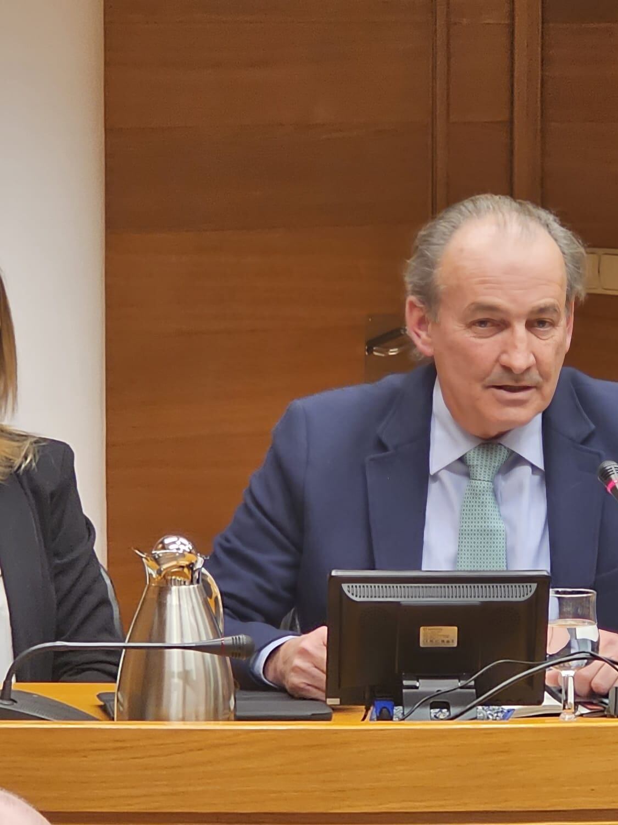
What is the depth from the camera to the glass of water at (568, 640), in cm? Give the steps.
Edge pixels: (575, 588), (569, 720)
Actual size across the view ~ 12.8 cm
Apparent size = sqrt((575 - 569)**2 + (720 - 588)**2) = 132 px
Focal length ~ 7980 px
Distance from the camera = focal length * actual size / apparent size = 7980 * 12.8 / 132 = 773.8 cm
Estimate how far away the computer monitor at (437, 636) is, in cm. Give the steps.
Edge pixels: (327, 643), (547, 646)
Actual size across the view ~ 21.3 cm
Apparent size = sqrt((547 - 327)**2 + (646 - 643)**2) = 220 px
Distance from the camera = focal length * actual size / apparent size = 7980 * 21.3 / 220 = 772.6 cm
